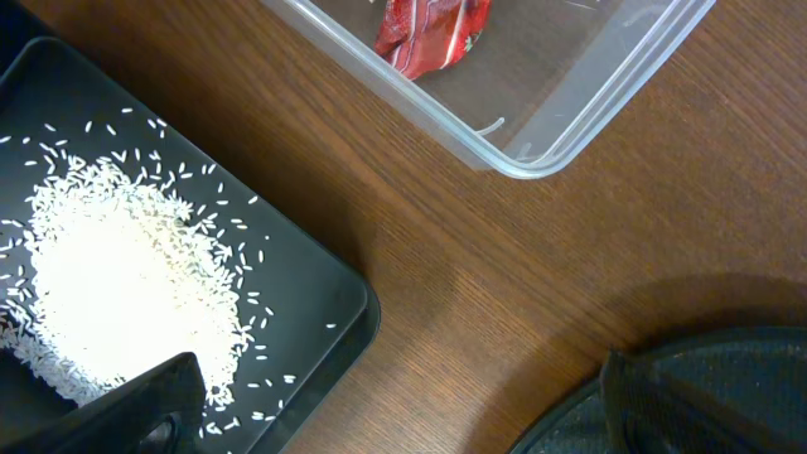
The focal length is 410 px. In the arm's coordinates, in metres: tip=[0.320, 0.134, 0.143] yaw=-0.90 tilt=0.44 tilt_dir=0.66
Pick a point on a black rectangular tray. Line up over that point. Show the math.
Black rectangular tray: at (59, 93)
Spot straight below the gripper: (402, 279)
Gap right in the image ≈ -0.201 m
Gap up in the image ≈ 0.107 m
Image right, in the arm's axes = (cos(yaw), sin(yaw)) = (cos(-0.90), sin(-0.90)) = (0.622, -0.783)
Image up, in the arm's axes = (-sin(yaw), cos(yaw)) = (0.783, 0.622)
Move = gap right × image right + gap up × image up = -0.201 × (0.622, -0.783) + 0.107 × (0.783, 0.622) = (-0.041, 0.224) m
Goal = tip + move = (0.320, 0.134) + (-0.041, 0.224) = (0.279, 0.358) m
Length of the move = √((-0.041)² + 0.224²) = 0.228 m
Already lined up (within 0.02 m)? 0.228 ≥ 0.02, so no
